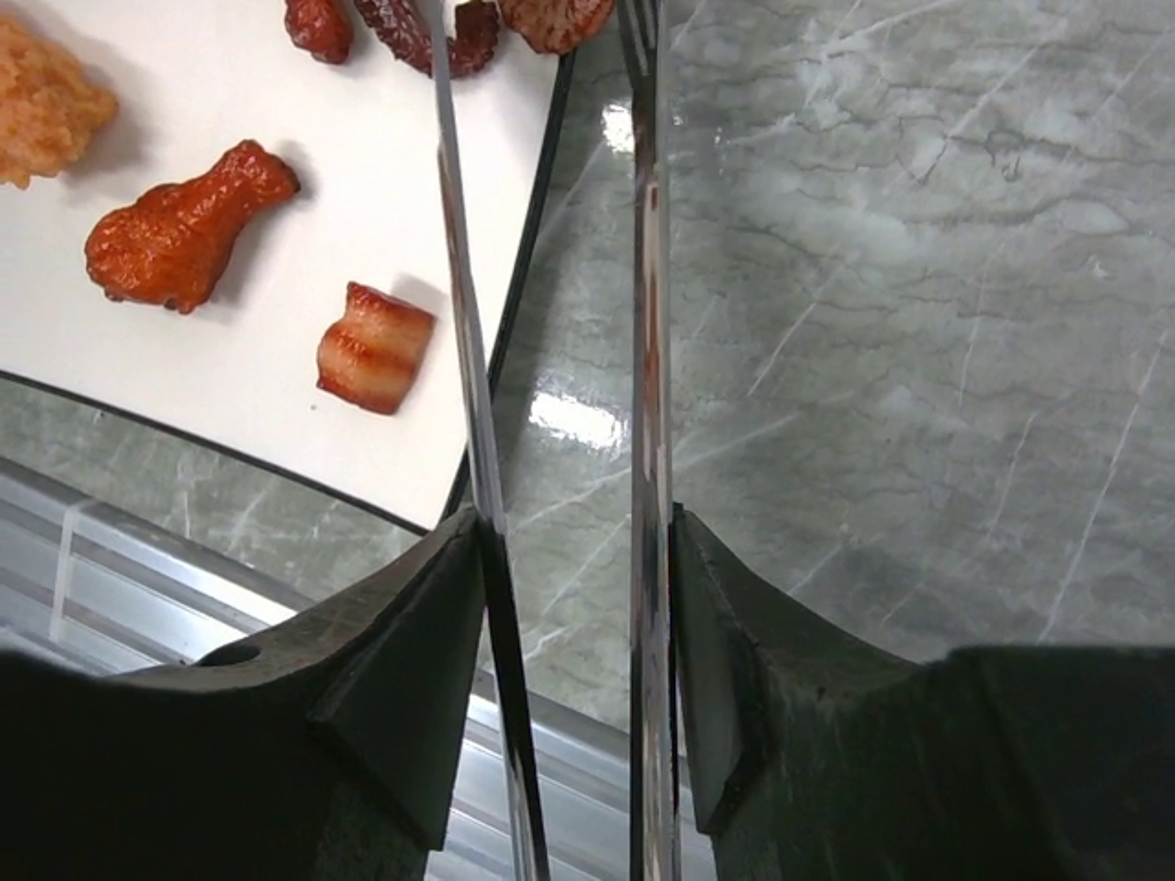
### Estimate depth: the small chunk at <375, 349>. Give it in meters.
approx. 0.202 m

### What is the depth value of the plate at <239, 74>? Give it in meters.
approx. 0.222 m

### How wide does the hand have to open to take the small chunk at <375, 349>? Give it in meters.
approx. 0.028 m

